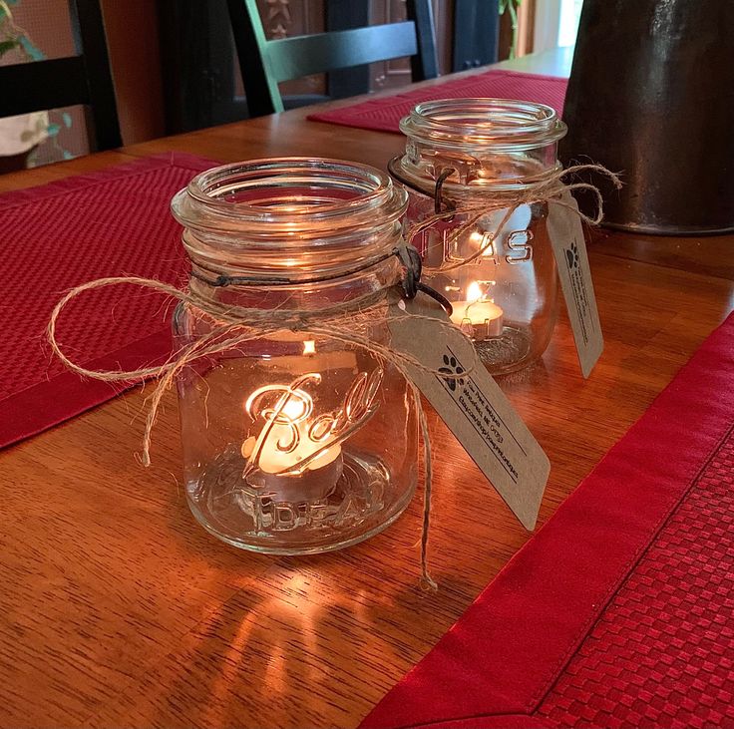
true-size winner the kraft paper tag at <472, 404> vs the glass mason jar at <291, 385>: the glass mason jar
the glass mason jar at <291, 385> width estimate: 8.2 centimetres
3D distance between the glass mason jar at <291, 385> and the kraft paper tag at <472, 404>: 7.2 centimetres
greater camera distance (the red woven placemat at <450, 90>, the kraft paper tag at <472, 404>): the red woven placemat
